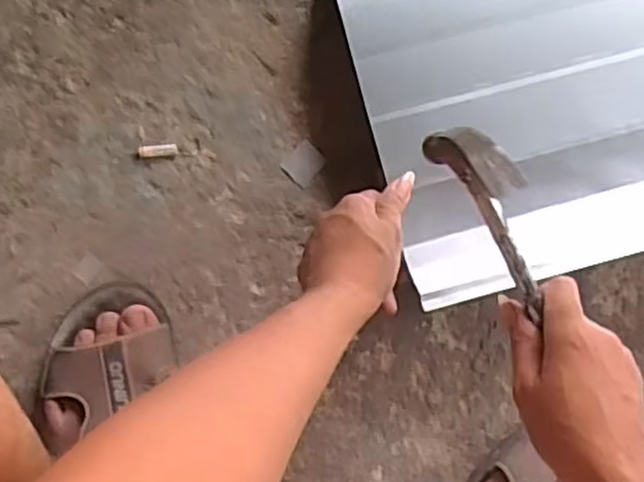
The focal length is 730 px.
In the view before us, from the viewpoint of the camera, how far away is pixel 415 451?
2.006 ft

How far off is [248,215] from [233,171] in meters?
0.038

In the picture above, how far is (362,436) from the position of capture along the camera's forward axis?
608 millimetres

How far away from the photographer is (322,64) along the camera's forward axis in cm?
61.5

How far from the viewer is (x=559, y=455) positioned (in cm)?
44.3

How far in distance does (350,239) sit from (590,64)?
0.265 m

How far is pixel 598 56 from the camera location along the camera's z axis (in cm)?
59.9

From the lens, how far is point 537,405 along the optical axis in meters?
0.453

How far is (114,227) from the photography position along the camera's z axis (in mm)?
594

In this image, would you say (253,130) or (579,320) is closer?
(579,320)

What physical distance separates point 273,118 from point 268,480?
0.345m

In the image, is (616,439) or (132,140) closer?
(616,439)

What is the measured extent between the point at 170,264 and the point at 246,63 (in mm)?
179

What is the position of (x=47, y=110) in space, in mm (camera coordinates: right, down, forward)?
(-225, -108, 594)

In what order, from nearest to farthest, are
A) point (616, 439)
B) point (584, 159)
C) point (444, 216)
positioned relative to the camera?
point (616, 439) → point (584, 159) → point (444, 216)

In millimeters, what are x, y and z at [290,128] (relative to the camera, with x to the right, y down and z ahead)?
(-26, -95, 608)

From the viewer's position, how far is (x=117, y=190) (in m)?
0.597

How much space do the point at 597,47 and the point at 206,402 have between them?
45.6cm

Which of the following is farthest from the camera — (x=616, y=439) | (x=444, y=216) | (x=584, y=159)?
(x=444, y=216)

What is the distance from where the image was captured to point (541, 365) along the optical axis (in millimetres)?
459

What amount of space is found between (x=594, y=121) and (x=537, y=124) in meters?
0.046

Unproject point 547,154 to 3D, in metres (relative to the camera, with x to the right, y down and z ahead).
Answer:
(0.183, -0.070, 0.590)

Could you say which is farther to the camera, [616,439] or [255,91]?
[255,91]
